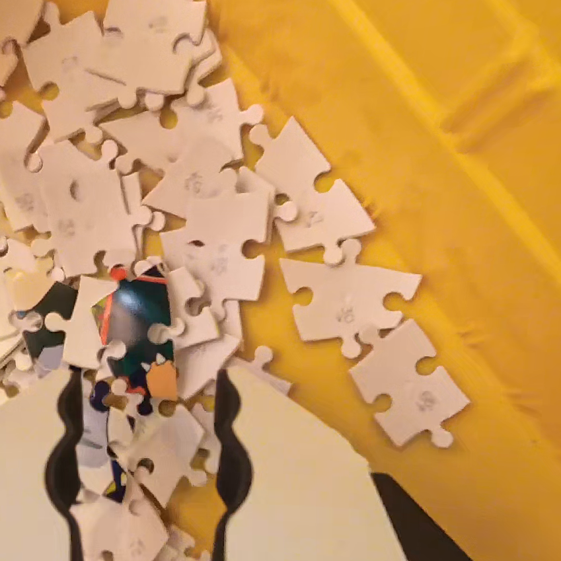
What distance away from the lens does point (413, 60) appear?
127 mm

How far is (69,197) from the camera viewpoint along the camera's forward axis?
16.1 centimetres

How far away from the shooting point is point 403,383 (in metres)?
0.171

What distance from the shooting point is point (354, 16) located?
13.2 cm

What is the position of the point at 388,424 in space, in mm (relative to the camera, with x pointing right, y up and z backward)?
(32, -45, -168)

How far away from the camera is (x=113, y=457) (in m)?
0.150

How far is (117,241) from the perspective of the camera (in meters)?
0.163

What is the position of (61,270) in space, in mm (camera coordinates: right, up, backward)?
(-68, 3, -161)

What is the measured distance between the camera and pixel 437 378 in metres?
0.171

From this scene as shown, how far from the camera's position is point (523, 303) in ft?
0.475

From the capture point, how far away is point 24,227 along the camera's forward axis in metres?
0.161
